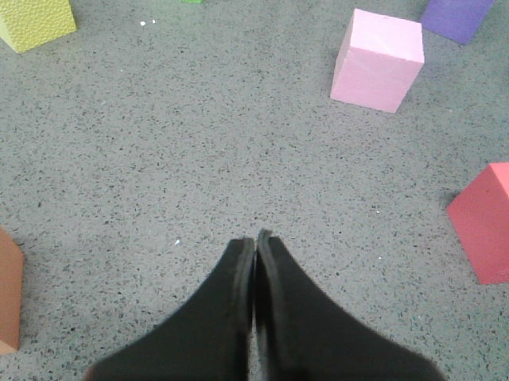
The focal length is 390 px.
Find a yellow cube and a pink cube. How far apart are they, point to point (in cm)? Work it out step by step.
Yellow cube: at (30, 23), depth ≈ 34.9 cm
Pink cube: at (380, 57), depth ≈ 32.5 cm
Difference in the image plane ≈ 30.5 cm
Depth difference = 34.9 − 32.5 = 2.4 cm
Total distance = √(difference in the image plane² + depth difference²) = √(30.5² + 2.4²) = 30.6 cm
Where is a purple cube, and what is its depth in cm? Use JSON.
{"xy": [453, 19], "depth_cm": 43.8}
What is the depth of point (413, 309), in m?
0.258
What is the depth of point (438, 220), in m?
0.302
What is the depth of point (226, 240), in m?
0.271
